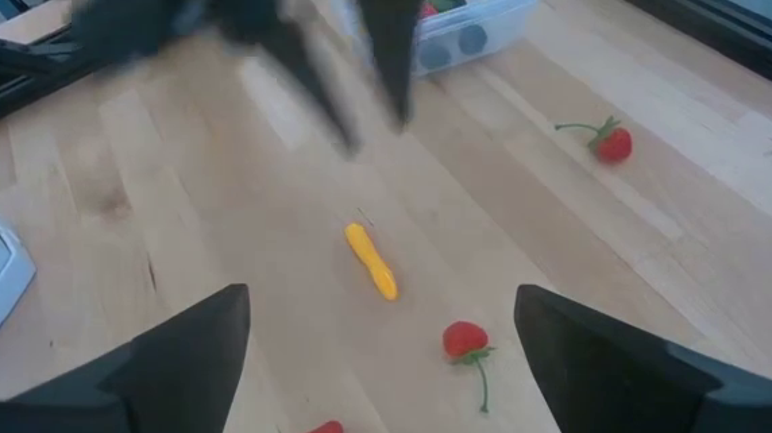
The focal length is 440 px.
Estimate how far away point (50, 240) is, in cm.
38.2
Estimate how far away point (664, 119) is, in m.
0.331
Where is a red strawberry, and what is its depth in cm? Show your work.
Position in the image: (612, 146)
Opposite edges: (589, 146), (609, 118)
Apparent size = sqrt((609 - 589)**2 + (146 - 118)**2) = 34 px
Physical size ~ 2.4 cm
Depth = focal length * physical size / apparent size = 440 * 2.4 / 34 = 31.1 cm
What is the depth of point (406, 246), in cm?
31.9
